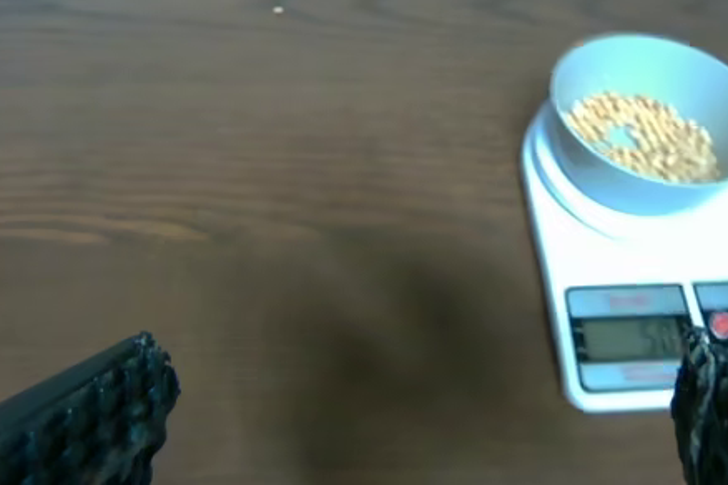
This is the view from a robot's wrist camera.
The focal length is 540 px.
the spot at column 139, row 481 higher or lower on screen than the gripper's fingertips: lower
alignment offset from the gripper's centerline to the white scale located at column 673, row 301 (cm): right: 13.4, down: 11.2
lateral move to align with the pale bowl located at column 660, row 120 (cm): right: 14.7
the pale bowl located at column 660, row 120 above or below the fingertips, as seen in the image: above
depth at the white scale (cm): 29.2
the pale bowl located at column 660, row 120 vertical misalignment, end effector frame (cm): down: 3.9
